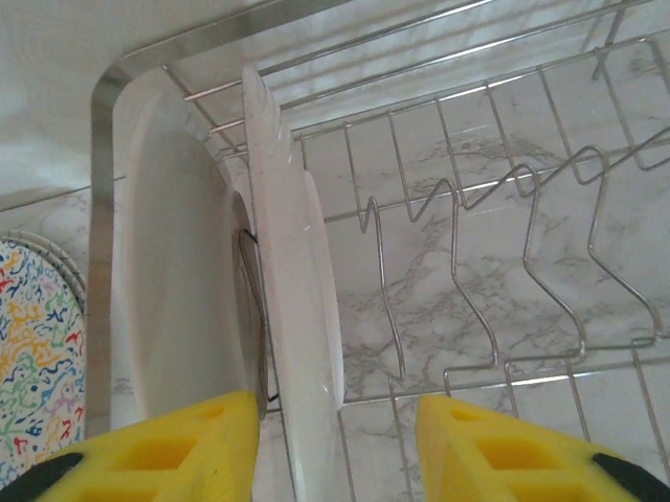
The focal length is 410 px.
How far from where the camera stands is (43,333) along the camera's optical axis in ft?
1.016

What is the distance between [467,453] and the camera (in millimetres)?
64

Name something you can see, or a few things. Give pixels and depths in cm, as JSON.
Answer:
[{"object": "white plate", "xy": [299, 314], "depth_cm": 10.0}, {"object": "dish rack", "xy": [101, 158], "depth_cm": 20.8}]

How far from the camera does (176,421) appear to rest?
75 millimetres

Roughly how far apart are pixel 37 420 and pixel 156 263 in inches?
11.08

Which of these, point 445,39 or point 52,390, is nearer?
point 445,39

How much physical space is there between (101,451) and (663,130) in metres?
0.305

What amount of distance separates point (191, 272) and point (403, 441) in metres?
0.184

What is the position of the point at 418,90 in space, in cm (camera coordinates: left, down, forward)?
(-5.6, -10.9, 27.3)

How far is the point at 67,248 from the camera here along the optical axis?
0.340 m

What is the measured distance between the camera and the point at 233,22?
199 millimetres

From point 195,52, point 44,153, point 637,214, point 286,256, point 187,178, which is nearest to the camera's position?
point 286,256

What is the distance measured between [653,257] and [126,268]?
26.2 centimetres

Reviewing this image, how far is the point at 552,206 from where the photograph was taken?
247 millimetres

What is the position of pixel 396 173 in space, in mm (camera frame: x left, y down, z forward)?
(-41, -55, 277)

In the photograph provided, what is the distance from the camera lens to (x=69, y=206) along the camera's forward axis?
350mm

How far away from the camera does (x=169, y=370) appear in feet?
0.333

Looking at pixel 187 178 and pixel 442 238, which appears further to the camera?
pixel 442 238
